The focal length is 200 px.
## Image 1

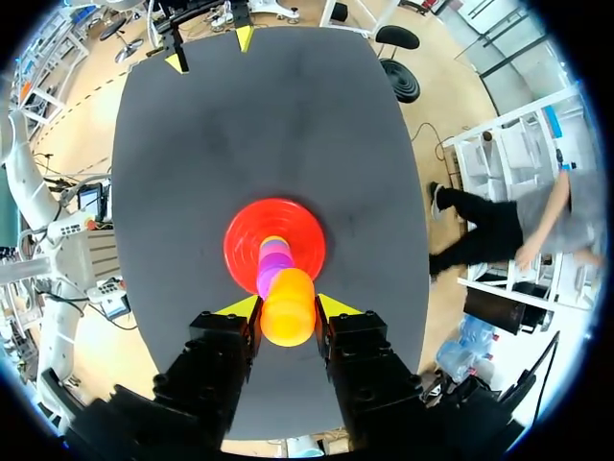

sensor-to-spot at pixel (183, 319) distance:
329 millimeters.
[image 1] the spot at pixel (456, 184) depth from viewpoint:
1174 millimeters.
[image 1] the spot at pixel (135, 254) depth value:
319 millimeters.
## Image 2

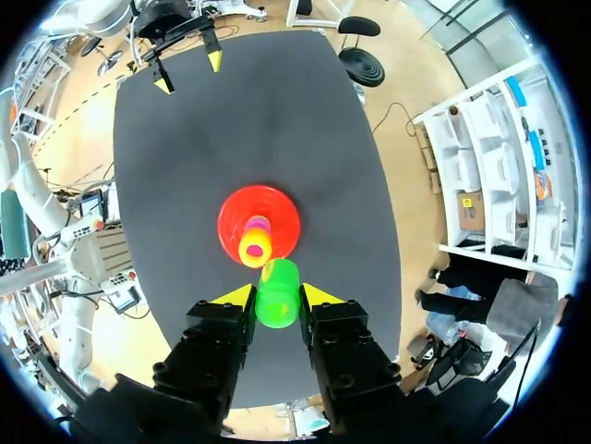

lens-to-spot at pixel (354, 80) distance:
845 millimeters.
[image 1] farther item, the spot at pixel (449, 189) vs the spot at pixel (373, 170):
The spot at pixel (449, 189).
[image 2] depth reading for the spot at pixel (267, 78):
397 millimeters.
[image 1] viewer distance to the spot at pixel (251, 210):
321 millimeters.
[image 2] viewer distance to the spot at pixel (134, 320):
1093 millimeters.
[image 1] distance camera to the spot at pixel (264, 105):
340 millimeters.
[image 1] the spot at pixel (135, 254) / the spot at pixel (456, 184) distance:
1813 millimeters.
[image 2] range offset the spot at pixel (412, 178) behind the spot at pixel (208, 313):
1138 millimeters.
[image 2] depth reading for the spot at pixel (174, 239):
393 millimeters.
